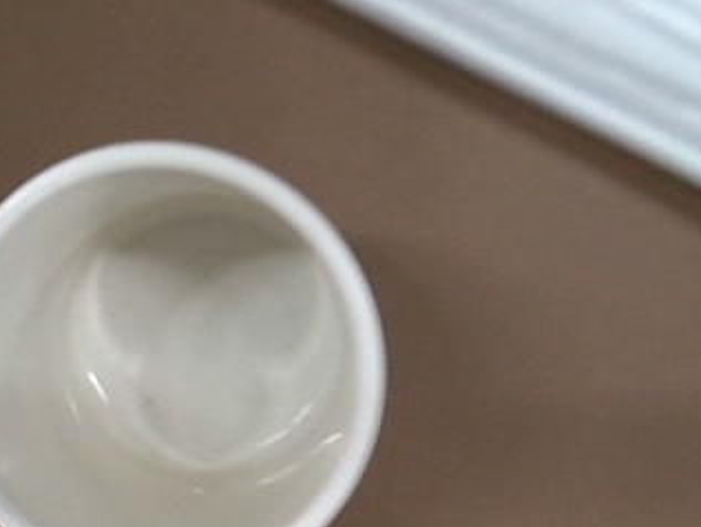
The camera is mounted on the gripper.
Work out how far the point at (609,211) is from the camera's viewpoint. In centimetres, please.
25.5 centimetres
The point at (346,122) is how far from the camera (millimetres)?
254 millimetres
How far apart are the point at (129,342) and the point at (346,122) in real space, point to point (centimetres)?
9.0 centimetres
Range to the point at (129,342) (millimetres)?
243 millimetres
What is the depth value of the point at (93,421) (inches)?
9.1 inches
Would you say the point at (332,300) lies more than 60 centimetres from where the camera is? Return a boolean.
False
